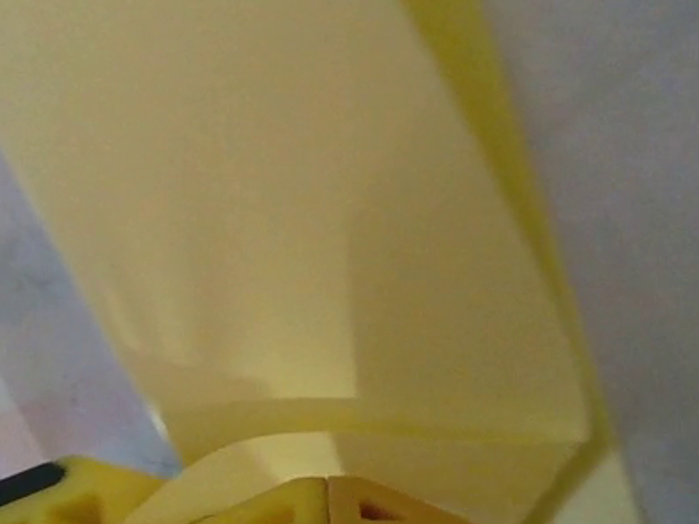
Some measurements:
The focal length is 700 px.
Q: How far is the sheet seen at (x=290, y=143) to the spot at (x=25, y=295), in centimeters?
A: 13
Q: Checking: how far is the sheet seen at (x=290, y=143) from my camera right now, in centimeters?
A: 8
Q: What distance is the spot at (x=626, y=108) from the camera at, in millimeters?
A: 55
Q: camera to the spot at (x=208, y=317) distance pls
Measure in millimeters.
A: 116
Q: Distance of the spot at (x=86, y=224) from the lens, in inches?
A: 5
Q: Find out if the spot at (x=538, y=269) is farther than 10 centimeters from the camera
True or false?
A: False.
